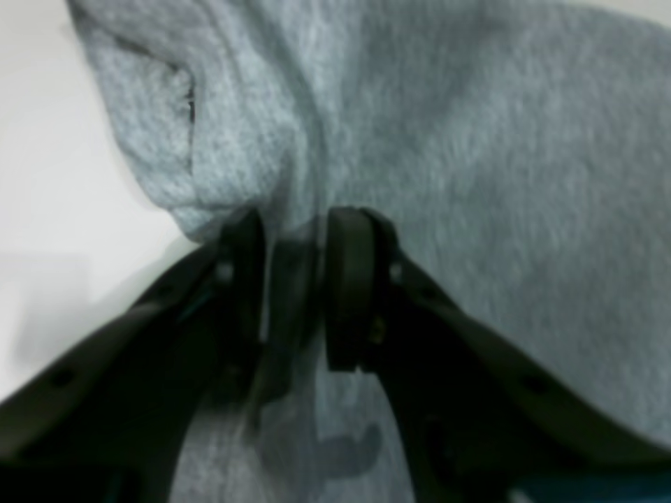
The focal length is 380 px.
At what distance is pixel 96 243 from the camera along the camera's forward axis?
0.104 m

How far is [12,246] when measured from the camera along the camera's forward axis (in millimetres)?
98

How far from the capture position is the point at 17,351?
0.334ft

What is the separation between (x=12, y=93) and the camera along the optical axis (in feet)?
0.306

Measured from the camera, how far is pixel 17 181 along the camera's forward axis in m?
0.096

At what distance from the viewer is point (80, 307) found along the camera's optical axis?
10.5 cm

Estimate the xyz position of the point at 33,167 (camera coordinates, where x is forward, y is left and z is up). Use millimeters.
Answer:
(97, 82, 23)

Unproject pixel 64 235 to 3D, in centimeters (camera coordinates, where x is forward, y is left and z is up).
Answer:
(10.1, 7.6, 0.5)

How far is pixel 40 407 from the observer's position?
0.164ft

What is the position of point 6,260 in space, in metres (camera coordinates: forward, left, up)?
(0.098, 0.091, -0.002)

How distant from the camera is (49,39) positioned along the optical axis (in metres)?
0.094

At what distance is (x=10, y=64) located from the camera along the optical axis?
92 millimetres
